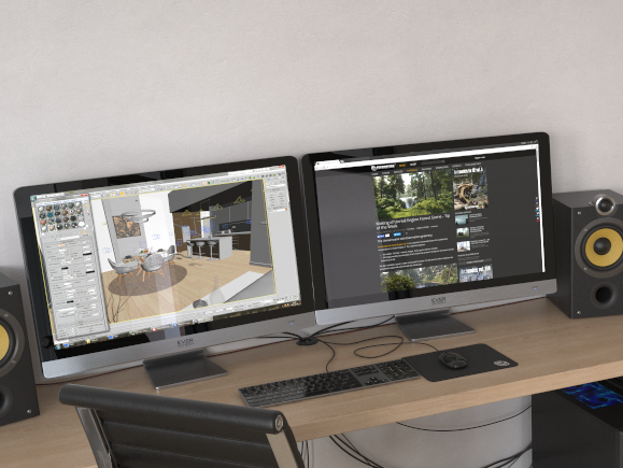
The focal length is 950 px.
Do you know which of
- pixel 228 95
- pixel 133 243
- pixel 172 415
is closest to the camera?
pixel 172 415

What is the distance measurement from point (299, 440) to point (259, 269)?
21.4 inches

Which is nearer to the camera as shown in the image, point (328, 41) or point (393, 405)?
point (393, 405)

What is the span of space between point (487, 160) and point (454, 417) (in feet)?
2.71

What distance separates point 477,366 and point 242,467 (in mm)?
874

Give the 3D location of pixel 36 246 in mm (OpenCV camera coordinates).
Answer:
(-651, 32, 2286)

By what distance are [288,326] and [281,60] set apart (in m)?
0.71

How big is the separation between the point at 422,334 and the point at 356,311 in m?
0.21

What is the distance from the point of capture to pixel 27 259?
7.48ft

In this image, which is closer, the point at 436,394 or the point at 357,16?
the point at 436,394

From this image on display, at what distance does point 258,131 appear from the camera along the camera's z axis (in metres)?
2.58

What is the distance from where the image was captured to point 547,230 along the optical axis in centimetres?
270

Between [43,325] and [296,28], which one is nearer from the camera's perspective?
[43,325]

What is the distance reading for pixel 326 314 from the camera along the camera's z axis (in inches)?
102

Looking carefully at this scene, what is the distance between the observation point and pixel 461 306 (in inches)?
113

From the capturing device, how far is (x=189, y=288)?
243 centimetres

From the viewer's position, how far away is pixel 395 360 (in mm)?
2434

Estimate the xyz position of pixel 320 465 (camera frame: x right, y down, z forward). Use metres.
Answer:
(0.03, 0.69, 2.81)

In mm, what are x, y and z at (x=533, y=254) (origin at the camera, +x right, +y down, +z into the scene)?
(632, 58, 2699)

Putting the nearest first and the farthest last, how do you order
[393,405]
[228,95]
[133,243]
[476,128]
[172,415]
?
[172,415] → [393,405] → [133,243] → [228,95] → [476,128]

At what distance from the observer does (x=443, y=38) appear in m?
2.70

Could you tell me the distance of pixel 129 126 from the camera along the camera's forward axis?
2473 millimetres

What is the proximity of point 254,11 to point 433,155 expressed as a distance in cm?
61
